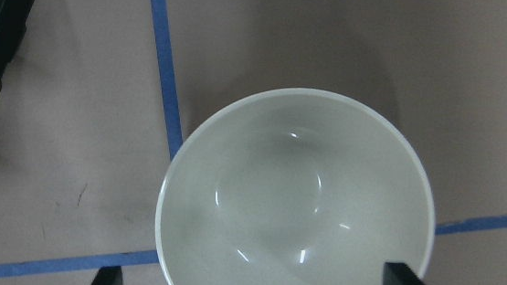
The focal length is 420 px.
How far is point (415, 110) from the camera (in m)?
0.291
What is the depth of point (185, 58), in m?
0.283
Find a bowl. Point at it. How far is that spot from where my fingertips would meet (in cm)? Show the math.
Where the fingertips would meet: pixel (249, 273), depth ≈ 16.0 cm
Bowl: pixel (297, 190), depth ≈ 29.8 cm
Ahead = object depth - fingertip depth = 29.8 - 16.0 = 13.8 cm
Right of the fingertips ≈ 4.4 cm
Down from the fingertips ≈ -0.9 cm
Total distance = sqrt(ahead^2 + right^2 + down^2) = sqrt(13.8^2 + 4.4^2 + (-0.9)^2) = 14.5 cm
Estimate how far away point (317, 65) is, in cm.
28.5
